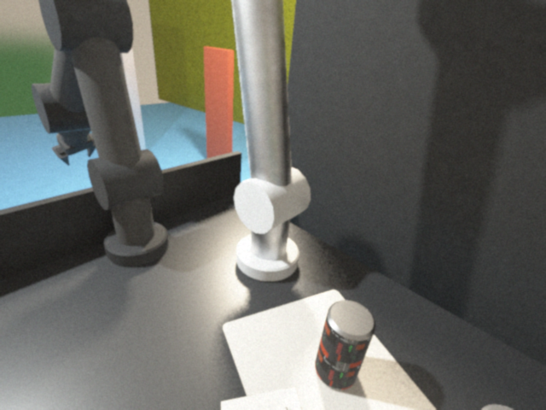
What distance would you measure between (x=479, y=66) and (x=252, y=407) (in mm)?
733

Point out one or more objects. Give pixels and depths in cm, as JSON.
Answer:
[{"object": "can", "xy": [344, 343], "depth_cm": 38.7}]

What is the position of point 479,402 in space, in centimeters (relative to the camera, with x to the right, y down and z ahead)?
(30.6, 29.3, 44.0)

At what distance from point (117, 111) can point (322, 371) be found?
54.2 cm

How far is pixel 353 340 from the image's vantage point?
1.245 ft

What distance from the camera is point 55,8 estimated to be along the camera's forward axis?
0.424 metres

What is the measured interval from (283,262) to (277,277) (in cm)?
3.2

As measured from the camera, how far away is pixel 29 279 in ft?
1.879

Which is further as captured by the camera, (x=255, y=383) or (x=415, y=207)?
(x=415, y=207)

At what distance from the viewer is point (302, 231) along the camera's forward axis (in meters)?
0.796

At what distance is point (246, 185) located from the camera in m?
0.551

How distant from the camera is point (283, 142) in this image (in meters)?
0.528

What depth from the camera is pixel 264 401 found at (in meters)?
0.331

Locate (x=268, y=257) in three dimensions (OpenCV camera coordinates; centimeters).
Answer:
(-1.0, 11.0, 62.3)

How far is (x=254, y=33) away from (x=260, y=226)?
323mm

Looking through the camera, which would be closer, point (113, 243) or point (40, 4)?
point (40, 4)

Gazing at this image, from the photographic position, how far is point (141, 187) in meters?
0.570

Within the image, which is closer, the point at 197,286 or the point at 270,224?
the point at 270,224
